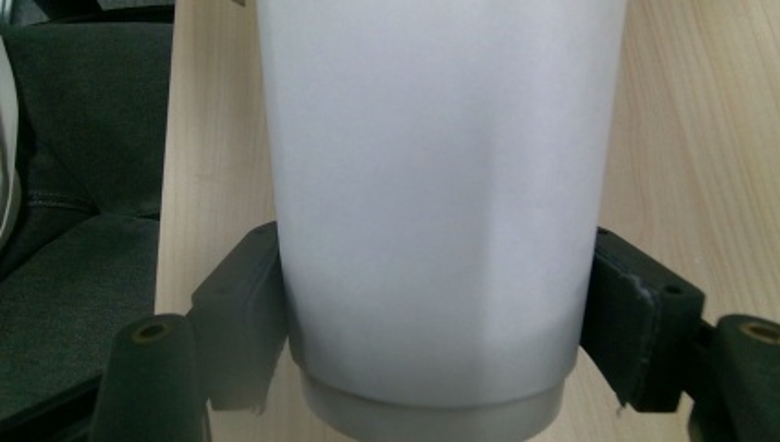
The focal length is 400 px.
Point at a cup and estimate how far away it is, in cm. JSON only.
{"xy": [433, 205], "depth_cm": 6.1}
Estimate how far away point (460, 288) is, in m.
0.065
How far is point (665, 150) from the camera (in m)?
0.218
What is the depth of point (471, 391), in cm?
6.9
